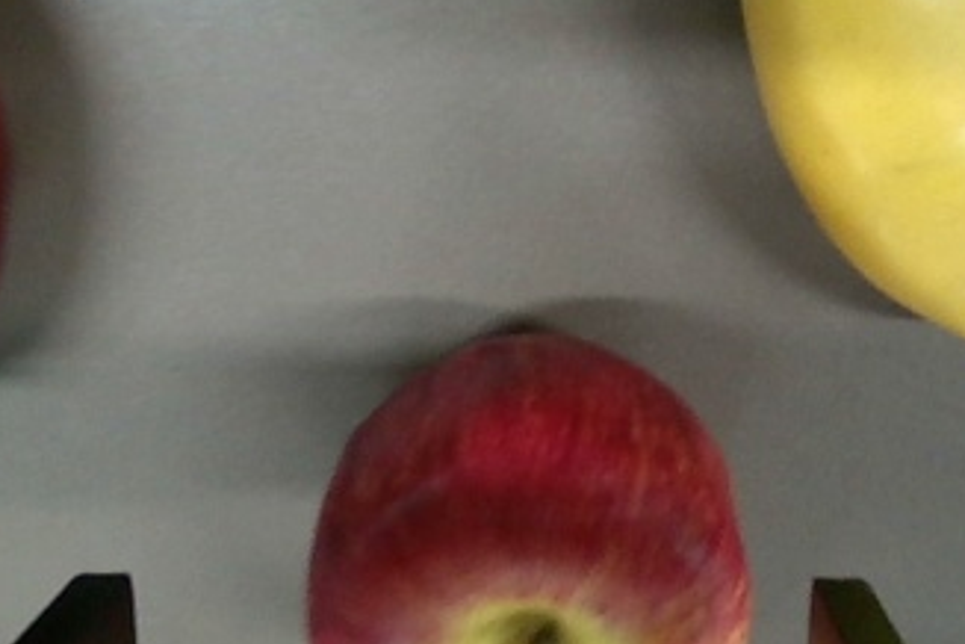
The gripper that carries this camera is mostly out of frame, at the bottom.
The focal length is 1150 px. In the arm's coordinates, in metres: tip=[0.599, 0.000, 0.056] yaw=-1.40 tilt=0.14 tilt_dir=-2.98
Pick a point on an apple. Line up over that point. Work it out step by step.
Apple: pixel (529, 571)
Spot straight below the gripper: (471, 640)
Offset right in the image ≈ 0.008 m
Offset up in the image ≈ 0.012 m
Image right, in the arm's axes = (cos(yaw), sin(yaw)) = (cos(-1.40), sin(-1.40)) = (0.170, -0.985)
Image up, in the arm's axes = (-sin(yaw), cos(yaw)) = (0.985, 0.170)
Move = offset right · image right + offset up · image up = 0.008 · (0.170, -0.985) + 0.012 · (0.985, 0.170) = (0.013, -0.006) m
Goal = tip + move = (0.599, 0.000) + (0.013, -0.006) = (0.612, -0.006) m
Length of the move = √(0.013² + (-0.006)²) = 0.014 m
Already lined up (within 0.02 m)? 0.014 < 0.02, so yes
